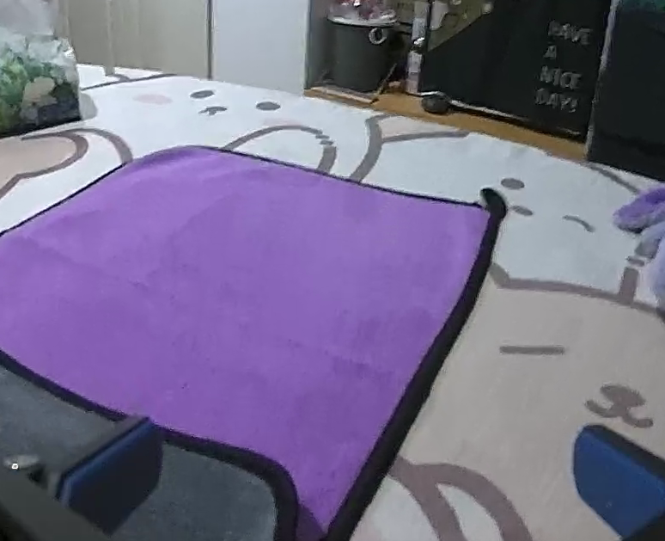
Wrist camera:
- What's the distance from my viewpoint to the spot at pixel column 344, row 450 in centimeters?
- approximately 26.4 cm
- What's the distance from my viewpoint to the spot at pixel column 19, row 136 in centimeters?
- approximately 55.9 cm
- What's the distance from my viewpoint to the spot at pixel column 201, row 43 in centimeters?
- approximately 243.4 cm
